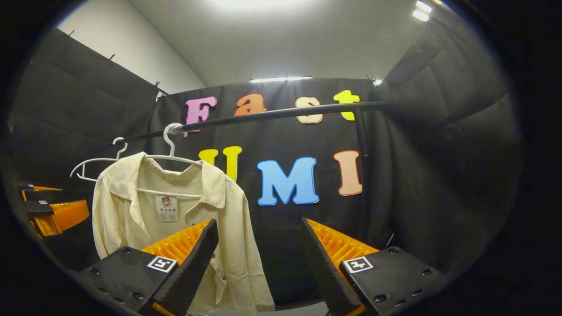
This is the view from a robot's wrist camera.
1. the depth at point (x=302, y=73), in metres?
It's 2.716 metres away.
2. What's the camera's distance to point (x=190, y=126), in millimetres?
340 millimetres from the camera.
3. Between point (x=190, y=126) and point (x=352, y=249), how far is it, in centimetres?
About 38.5 centimetres, straight-line.
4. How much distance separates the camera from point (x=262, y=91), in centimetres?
I'd say 115.7 centimetres.
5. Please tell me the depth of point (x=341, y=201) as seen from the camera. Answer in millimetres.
About 895 millimetres from the camera.
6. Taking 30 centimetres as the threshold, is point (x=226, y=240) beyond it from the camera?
Yes.
